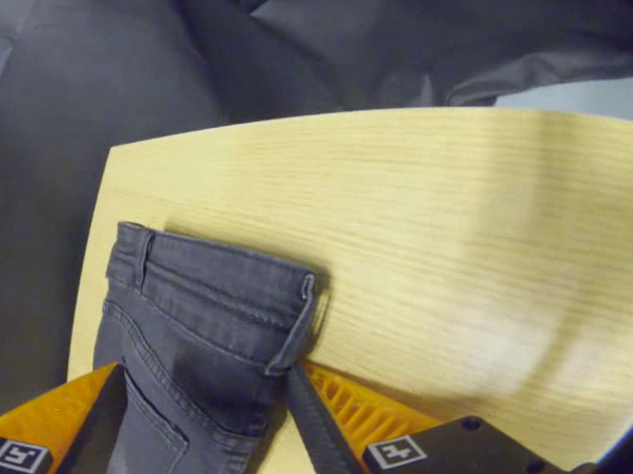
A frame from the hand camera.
- What is the distance between the camera and the pale wood tabletop near (476, 235)?
(1) 0.063 m (2) 0.103 m
- (2)
- From where this photo was taken, how far away is the spot at (393, 286)?
(1) 0.509 m (2) 0.316 m (3) 0.196 m (4) 0.122 m
- (4)
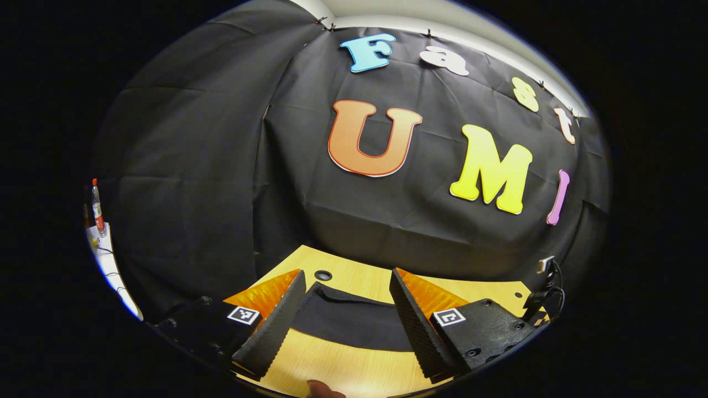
- What is the distance between the camera and the leg near (348, 320)?
(1) 1.374 m (2) 0.303 m (3) 0.645 m (4) 2.927 m
- (2)
- From where this photo was taken, how far away is the spot at (358, 327)?
(1) 0.411 m (2) 0.286 m
- (2)
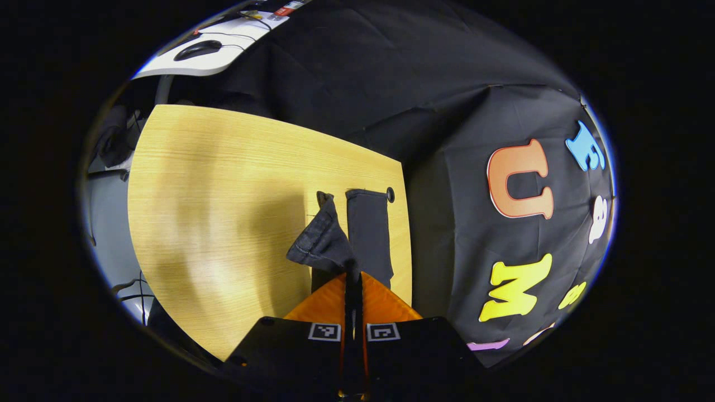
- What is the distance between the camera and the spot at (291, 274)?
(1) 0.260 m (2) 0.438 m
- (1)
- From where this photo was taken, how far away is the spot at (490, 255)?
(1) 0.478 m (2) 0.201 m (3) 0.131 m (4) 0.310 m
- (1)
